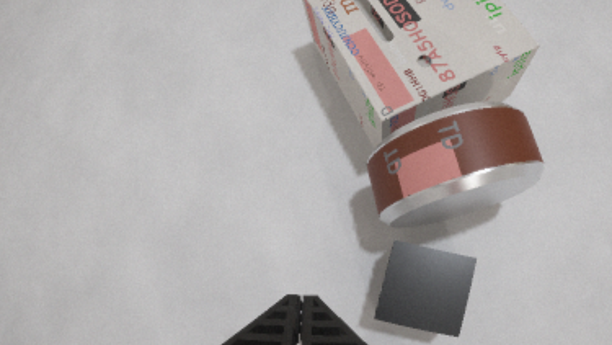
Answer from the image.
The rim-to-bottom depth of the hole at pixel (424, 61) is 0.004 m.
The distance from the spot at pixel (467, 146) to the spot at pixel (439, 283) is 0.069 m.
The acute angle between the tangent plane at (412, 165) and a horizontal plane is 38 degrees.
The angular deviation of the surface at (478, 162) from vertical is 88 degrees.
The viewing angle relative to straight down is 20 degrees.
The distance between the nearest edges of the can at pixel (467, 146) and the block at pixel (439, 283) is 0.007 m.
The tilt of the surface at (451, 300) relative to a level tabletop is 0 degrees.
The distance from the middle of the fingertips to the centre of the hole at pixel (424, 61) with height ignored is 0.126 m.
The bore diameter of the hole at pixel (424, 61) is 0.008 m.
